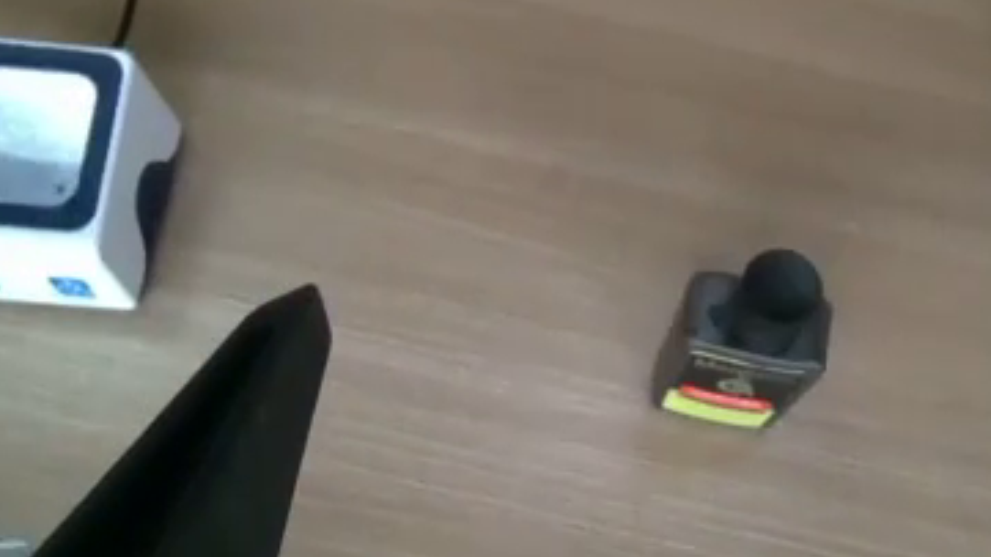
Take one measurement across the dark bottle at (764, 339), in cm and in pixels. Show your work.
Actual size ≈ 6.6 cm
Endpoints: (676, 320), (829, 353)
Apparent size = √((829 − 676)² + (353 − 320)²) = 157 px
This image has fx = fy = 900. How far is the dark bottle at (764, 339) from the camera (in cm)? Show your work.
Depth = focal length × actual size ÷ apparent size = 900 × 6.6 ÷ 157 = 37.8 cm
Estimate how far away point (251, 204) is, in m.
0.483
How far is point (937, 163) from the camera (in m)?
0.544
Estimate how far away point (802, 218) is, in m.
0.518
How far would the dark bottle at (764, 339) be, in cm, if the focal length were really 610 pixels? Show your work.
Depth = focal length × actual size ÷ apparent size = 610 × 6.6 ÷ 157 = 25.6 cm
